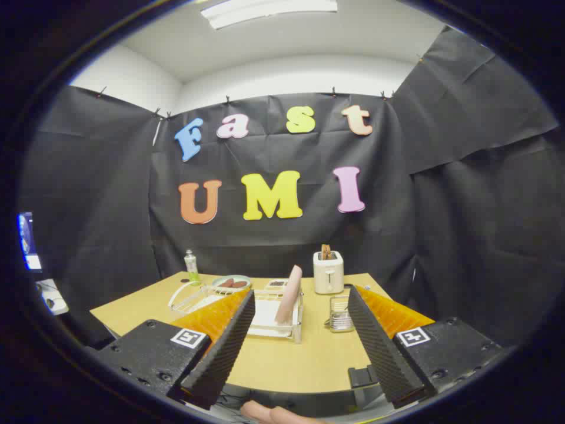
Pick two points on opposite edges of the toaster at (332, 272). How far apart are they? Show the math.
Actual size ≈ 12.1 cm
Edges: (313, 272), (343, 272)
Size in the image = 343 − 313 = 30 px
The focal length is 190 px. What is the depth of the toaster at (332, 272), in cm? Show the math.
Distance = focal length × actual size ÷ size in the image = 190 × 12.1 ÷ 30 = 76.6 cm
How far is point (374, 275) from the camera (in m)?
1.064
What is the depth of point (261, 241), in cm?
106.1
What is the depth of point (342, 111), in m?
1.133
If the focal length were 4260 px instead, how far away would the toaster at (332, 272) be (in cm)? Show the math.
Distance = focal length × actual size ÷ size in the image = 4260 × 12.1 ÷ 30 = 1718.2 cm
